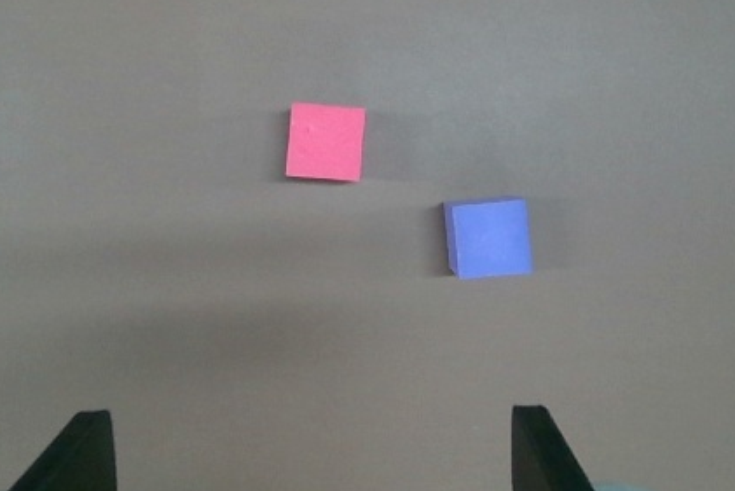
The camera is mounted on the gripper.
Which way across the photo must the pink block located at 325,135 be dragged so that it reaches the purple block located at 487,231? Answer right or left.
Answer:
Right.
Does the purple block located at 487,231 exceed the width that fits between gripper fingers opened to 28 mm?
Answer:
Yes.
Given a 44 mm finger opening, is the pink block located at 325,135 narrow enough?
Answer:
No.
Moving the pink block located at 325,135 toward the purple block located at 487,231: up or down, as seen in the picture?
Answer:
Down.
